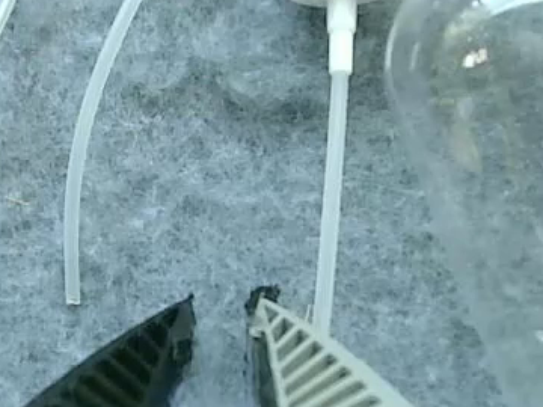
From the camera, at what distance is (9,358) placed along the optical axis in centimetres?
14.2

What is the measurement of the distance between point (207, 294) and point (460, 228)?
1.98 inches

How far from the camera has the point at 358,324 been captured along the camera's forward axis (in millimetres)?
133

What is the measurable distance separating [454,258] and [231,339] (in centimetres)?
4.6

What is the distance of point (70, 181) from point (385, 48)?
7.0 cm

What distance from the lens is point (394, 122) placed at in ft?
0.441

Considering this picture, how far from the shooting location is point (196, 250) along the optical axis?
0.138 m

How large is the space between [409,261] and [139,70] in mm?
67

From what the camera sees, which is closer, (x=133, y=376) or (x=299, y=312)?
(x=133, y=376)

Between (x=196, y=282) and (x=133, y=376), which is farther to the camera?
(x=196, y=282)

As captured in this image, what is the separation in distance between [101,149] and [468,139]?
73 millimetres

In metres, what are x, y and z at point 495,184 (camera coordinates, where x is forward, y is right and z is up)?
(0.130, 0.041, 0.003)

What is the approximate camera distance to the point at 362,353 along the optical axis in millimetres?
132

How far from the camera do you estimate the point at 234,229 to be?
5.39 inches

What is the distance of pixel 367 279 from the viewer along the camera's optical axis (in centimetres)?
13.3

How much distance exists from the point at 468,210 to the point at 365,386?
0.146 feet

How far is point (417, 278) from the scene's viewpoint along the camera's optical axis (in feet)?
0.432

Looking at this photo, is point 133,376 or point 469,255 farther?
point 469,255

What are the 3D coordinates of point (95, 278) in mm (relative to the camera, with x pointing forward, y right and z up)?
(140, -37, -16)

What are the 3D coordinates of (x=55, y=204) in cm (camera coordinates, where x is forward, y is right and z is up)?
(14.3, -4.6, 0.0)

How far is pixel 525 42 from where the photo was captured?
0.121m
